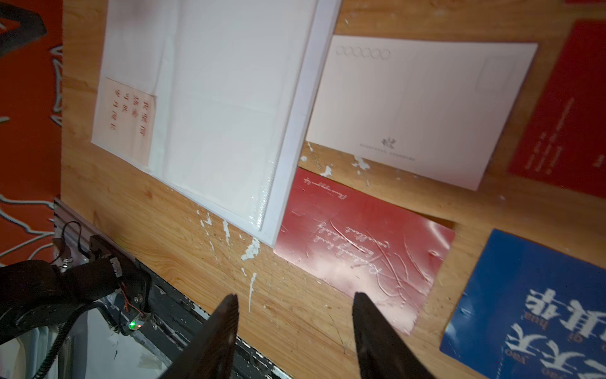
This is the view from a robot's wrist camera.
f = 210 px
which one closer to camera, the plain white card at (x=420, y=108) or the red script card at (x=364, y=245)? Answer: plain white card
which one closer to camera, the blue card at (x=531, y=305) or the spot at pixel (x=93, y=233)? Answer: blue card at (x=531, y=305)
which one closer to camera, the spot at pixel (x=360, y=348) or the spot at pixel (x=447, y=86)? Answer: spot at pixel (x=360, y=348)
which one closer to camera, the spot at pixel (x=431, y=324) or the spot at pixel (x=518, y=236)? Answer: spot at pixel (x=518, y=236)
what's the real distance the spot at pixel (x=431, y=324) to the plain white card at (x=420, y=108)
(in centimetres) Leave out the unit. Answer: 16.6
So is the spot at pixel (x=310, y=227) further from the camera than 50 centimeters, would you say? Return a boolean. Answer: False
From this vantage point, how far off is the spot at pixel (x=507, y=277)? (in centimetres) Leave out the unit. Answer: 15.2
